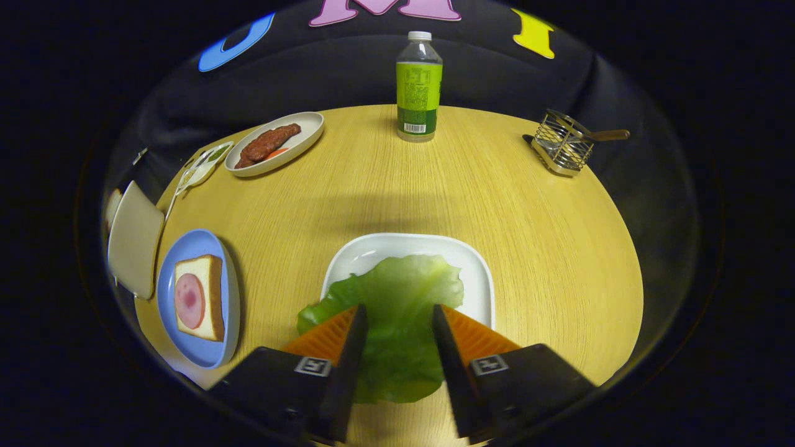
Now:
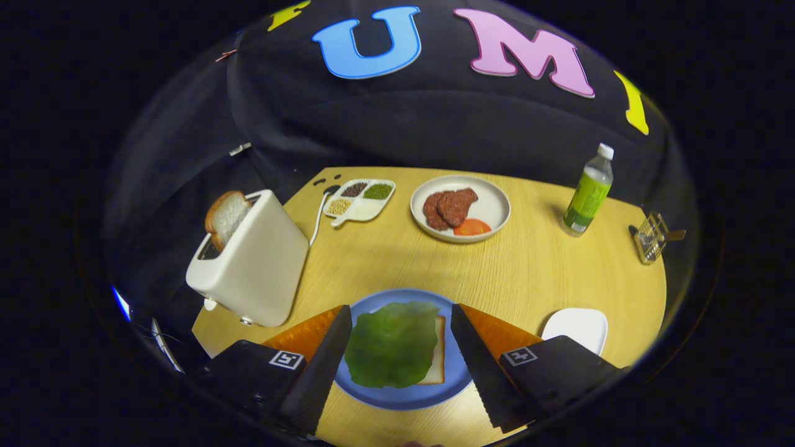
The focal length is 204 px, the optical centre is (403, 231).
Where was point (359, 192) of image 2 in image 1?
[205, 159]
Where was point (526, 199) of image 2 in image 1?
[362, 119]
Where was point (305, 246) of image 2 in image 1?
[160, 221]
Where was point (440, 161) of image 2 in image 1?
[283, 110]
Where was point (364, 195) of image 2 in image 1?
[207, 160]
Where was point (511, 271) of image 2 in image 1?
[303, 192]
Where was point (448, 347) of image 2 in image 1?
[224, 292]
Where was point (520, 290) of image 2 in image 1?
[308, 211]
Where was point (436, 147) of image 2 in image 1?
[277, 98]
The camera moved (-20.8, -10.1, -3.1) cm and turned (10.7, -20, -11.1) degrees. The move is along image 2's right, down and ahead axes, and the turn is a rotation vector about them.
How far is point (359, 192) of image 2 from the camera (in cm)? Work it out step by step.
Match in image 1: (205, 159)
Lens distortion: too large to triangulate
Estimated depth ≈ 49.6 cm
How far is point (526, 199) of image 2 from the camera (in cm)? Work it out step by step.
Match in image 1: (362, 119)
Lens distortion: too large to triangulate
Estimated depth ≈ 42.5 cm
